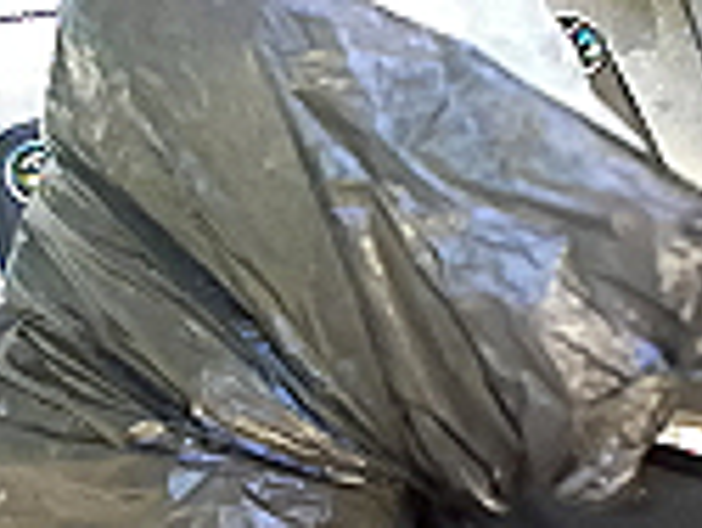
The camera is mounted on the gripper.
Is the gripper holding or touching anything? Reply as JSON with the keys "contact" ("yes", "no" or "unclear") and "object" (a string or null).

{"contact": "unclear", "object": null}

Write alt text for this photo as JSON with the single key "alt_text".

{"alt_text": "Blurry close-up of a crumpled dark grey plastic bag filling most of the view, with a pale background behind it."}

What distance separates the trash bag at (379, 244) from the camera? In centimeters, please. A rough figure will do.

Approx. 13 centimetres.

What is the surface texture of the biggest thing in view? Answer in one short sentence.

It is wrinkled and shiny, with many creases and folds.

